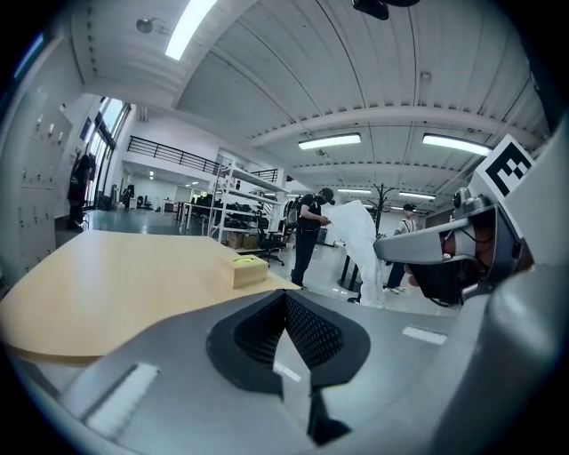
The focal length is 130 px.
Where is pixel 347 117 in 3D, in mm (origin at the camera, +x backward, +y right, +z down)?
(-1609, 955, -1643)

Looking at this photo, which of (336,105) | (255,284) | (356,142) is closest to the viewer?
(255,284)

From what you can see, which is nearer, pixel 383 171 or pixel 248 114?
pixel 248 114

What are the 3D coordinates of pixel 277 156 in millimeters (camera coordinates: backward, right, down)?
(-3725, -196, -2038)

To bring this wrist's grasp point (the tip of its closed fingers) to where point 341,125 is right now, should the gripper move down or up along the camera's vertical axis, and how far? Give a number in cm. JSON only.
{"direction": "up", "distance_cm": 181.7}

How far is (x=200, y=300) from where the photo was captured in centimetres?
31.7

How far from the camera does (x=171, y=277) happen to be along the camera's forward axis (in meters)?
0.379

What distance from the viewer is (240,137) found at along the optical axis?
276.6cm

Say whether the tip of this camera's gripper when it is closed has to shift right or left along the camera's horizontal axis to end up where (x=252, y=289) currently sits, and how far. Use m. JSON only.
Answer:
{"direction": "left", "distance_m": 0.121}

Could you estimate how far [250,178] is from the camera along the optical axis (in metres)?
2.918

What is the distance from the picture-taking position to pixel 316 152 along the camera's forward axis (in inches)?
99.82

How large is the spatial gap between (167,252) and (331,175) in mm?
4675

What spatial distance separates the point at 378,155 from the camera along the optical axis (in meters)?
2.519

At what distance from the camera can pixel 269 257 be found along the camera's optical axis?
281.3 cm

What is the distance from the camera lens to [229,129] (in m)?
2.503

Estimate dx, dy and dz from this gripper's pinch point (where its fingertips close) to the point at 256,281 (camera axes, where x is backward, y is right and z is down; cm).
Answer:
(-39.1, -11.8, 16.8)

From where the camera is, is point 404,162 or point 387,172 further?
point 387,172

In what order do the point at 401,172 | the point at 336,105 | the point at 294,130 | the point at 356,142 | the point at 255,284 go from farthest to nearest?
the point at 401,172, the point at 294,130, the point at 356,142, the point at 336,105, the point at 255,284

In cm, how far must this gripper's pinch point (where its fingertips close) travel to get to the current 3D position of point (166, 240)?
101.7

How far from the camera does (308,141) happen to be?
7.256 feet

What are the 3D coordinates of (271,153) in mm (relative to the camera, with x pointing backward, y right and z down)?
(-3535, -364, -2052)

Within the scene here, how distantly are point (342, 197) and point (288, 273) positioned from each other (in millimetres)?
3935

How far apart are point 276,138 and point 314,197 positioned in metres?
1.763

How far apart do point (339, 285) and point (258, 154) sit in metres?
3.599

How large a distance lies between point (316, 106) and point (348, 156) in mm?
1702

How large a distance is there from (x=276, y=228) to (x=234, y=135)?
2.792m

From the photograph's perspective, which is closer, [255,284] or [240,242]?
[255,284]
